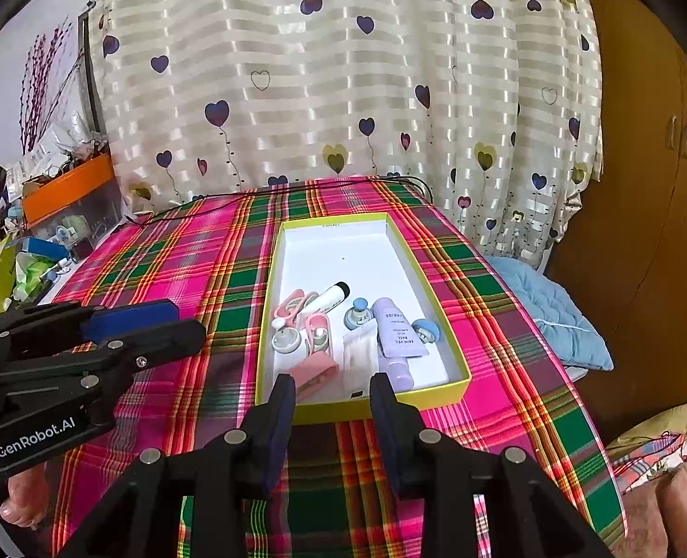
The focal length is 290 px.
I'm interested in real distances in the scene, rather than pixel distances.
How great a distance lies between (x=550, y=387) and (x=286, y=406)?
233 mm

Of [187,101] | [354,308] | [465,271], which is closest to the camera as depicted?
[354,308]

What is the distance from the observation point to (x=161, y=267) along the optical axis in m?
0.394

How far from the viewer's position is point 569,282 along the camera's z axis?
82.5cm

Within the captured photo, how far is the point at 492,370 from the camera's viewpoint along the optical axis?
21.9cm

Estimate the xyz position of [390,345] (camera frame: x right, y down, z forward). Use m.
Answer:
(0.037, 0.051, 0.219)

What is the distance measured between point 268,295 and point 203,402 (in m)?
0.116

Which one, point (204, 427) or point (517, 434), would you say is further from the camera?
point (204, 427)

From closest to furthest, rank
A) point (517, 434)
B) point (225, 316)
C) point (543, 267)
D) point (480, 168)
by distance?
point (517, 434)
point (225, 316)
point (480, 168)
point (543, 267)

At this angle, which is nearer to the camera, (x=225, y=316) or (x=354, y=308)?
(x=354, y=308)

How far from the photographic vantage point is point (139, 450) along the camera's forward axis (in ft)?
0.535

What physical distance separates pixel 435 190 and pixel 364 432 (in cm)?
68.8

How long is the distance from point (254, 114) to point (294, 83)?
0.116 m

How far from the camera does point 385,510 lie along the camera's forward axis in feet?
0.447

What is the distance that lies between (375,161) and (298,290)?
0.512m

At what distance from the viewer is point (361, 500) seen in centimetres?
14.3

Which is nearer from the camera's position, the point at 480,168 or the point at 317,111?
the point at 317,111

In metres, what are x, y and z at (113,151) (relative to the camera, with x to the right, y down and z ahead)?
(-0.563, -0.339, 0.497)

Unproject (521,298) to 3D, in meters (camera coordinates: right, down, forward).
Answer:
(0.475, 0.041, 0.663)

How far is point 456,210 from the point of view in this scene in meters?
0.771

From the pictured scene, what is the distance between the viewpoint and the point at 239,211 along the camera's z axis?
21.34 inches

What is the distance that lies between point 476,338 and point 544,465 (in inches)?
5.36

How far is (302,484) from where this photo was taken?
0.154 metres
